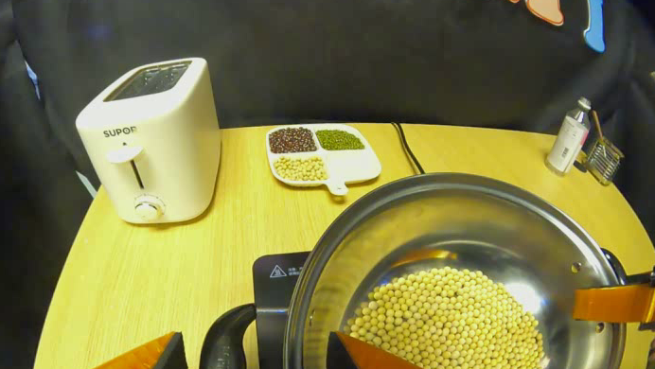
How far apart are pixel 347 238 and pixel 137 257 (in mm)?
233

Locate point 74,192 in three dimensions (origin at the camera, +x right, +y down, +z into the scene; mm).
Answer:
(-488, 5, 439)

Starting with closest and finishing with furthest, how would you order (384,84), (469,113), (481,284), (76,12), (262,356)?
(262,356)
(481,284)
(76,12)
(384,84)
(469,113)

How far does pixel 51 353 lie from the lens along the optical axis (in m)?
0.15

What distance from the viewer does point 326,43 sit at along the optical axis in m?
0.42

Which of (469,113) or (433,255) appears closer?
(433,255)

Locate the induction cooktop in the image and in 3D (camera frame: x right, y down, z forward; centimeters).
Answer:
[275,283], at (-3.8, 8.7, 21.9)

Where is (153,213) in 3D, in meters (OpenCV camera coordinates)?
(-0.180, 0.032, 0.277)

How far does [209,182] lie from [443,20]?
46.4cm

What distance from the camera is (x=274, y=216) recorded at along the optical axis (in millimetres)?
342

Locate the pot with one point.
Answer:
(453,330)

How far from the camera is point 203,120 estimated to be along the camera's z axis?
1.021 feet

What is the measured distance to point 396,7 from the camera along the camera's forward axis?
38.3 centimetres

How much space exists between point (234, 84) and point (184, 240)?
0.29 m

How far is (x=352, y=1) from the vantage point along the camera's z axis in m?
0.37

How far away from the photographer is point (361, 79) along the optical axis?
0.48m

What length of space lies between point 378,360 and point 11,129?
55.6cm

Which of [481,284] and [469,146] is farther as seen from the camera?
[469,146]

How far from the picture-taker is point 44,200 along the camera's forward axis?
36.5 cm
